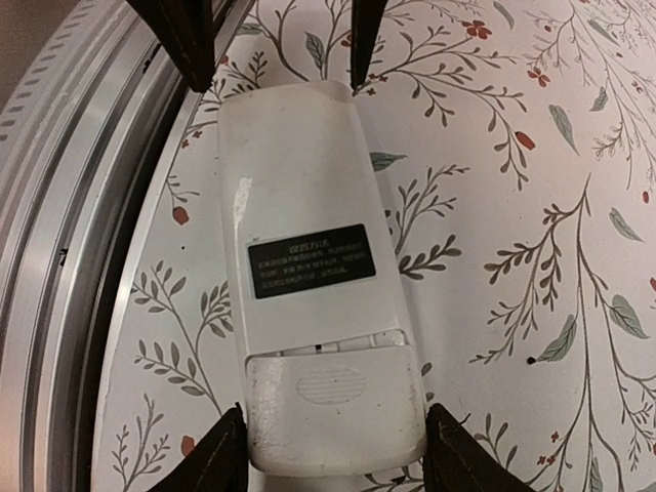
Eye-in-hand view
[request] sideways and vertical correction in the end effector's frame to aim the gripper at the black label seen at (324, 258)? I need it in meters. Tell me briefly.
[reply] Move the gripper 0.003 m left and 0.038 m up.
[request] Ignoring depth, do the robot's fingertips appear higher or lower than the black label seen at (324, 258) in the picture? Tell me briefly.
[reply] The robot's fingertips are lower in the picture.
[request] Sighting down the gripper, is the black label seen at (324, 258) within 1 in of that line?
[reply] No.
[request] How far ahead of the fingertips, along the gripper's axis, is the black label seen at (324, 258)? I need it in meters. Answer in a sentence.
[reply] The fingertips would draw even with the black label seen at (324, 258) after a forward move of 0.031 m.
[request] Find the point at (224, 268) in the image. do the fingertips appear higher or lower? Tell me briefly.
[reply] The fingertips are lower in the image.
